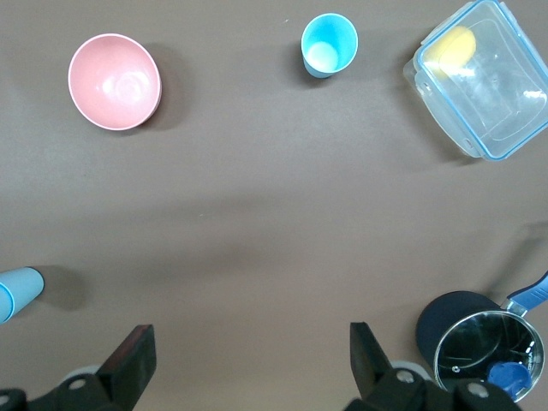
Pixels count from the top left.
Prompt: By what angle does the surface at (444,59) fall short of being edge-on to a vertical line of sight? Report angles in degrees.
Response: 72°

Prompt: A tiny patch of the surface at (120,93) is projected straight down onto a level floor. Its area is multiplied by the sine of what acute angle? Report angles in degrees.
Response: 76°

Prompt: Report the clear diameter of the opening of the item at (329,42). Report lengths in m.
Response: 0.073 m

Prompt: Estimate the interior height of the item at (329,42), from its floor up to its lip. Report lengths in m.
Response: 0.051 m

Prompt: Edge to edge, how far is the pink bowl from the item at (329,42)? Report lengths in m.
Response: 0.212 m

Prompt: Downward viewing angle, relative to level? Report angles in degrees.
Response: 80°

